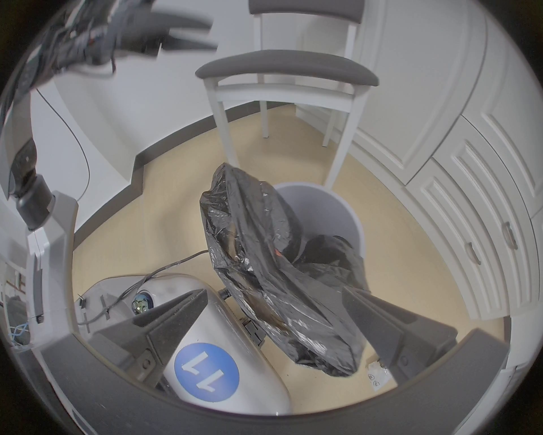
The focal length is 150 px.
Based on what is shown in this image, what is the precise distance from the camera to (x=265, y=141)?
743 mm

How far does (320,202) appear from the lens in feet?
1.015

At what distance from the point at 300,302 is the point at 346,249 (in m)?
0.121

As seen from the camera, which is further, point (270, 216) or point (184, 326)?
point (270, 216)

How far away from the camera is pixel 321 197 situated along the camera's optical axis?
0.976 feet

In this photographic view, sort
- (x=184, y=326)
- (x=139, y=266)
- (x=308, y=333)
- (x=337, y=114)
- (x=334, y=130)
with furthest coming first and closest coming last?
(x=334, y=130) → (x=337, y=114) → (x=139, y=266) → (x=308, y=333) → (x=184, y=326)

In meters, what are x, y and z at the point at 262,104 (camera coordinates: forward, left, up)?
(0.590, 0.042, 0.539)

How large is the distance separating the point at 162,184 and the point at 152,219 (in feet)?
0.669

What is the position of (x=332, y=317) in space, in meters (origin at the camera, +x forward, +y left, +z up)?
(0.131, -0.065, -0.105)

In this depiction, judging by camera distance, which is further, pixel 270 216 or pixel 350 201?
pixel 350 201

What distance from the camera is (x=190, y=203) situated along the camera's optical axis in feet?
1.902

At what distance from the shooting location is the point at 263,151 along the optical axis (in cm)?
70.4

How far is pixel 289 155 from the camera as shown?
679 mm

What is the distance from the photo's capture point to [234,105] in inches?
32.14

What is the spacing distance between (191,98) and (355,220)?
3.278ft

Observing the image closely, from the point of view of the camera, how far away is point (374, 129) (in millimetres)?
479

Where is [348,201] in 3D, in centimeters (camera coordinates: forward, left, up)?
(55.0, -31.0, 6.7)

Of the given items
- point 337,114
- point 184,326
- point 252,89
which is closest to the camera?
point 184,326

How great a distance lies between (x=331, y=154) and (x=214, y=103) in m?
0.594

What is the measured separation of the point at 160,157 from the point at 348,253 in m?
1.093

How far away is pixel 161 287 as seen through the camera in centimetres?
19.3

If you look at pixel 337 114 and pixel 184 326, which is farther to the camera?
pixel 337 114

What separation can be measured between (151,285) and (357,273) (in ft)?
1.065
